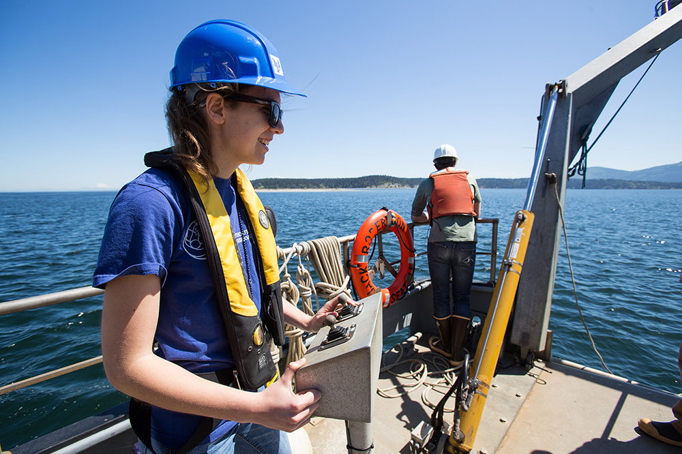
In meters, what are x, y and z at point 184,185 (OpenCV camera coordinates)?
(-0.40, -0.11, 0.88)

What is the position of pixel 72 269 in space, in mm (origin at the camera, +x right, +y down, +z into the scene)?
(-8696, 1381, 10984)

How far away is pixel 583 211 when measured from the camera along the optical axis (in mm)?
38656

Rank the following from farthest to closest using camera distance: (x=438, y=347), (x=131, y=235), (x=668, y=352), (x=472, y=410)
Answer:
(x=668, y=352) → (x=438, y=347) → (x=472, y=410) → (x=131, y=235)

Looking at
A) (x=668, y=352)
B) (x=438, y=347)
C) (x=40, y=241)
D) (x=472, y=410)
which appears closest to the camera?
(x=472, y=410)

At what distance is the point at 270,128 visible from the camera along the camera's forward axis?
1014 mm

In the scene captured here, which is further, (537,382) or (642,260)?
(642,260)

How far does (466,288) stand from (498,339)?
55.6 inches

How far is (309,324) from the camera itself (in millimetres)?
1306

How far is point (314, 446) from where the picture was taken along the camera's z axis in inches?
89.6

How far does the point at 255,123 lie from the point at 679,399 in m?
3.67

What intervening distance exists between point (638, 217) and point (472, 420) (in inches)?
1528

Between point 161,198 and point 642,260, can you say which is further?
point 642,260

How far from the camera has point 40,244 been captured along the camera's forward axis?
52.6 ft

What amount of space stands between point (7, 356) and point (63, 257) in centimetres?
888

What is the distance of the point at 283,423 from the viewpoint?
2.53ft

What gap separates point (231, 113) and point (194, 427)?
34.2 inches

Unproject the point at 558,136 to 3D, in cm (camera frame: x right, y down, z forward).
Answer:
(190, -79, 296)

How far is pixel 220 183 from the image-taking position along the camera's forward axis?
42.3 inches

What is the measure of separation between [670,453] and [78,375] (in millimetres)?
7040

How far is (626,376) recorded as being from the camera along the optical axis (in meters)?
5.01

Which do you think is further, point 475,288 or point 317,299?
point 475,288

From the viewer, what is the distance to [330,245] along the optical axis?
3.19 m
